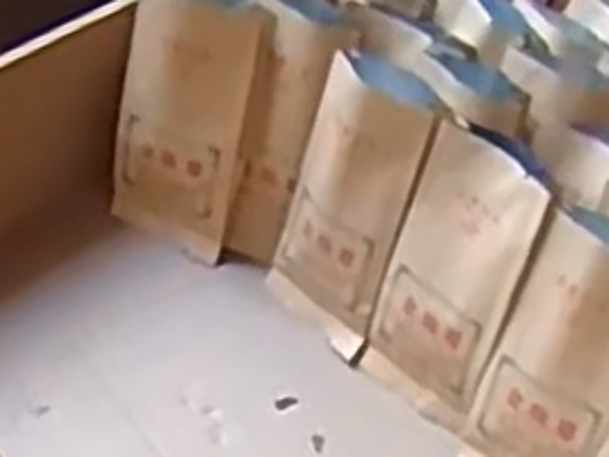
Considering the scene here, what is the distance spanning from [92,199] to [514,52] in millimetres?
191

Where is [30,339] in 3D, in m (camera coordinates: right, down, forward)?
(-0.106, 0.043, 0.552)

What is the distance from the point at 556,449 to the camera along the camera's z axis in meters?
0.48

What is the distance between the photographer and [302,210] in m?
0.54

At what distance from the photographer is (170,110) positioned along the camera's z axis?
1.786 ft

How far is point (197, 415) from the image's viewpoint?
52.6 cm

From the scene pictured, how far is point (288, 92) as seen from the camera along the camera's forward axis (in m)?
0.54

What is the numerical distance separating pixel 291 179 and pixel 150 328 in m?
0.08

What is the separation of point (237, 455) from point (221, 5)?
0.17 meters

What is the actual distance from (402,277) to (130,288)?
0.12m

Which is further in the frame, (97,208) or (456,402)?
(97,208)

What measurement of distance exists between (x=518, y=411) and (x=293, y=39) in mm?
159

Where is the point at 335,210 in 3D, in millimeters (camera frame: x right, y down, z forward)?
(12, -7, 522)

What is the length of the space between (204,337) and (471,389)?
4.33 inches

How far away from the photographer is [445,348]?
504mm

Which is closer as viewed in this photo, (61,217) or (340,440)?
(340,440)

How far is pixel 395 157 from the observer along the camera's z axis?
0.50 meters

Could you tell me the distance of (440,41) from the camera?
514mm

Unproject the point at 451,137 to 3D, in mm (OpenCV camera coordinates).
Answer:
(51, -32, 486)

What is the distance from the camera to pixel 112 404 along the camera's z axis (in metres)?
0.53

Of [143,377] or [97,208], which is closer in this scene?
[143,377]
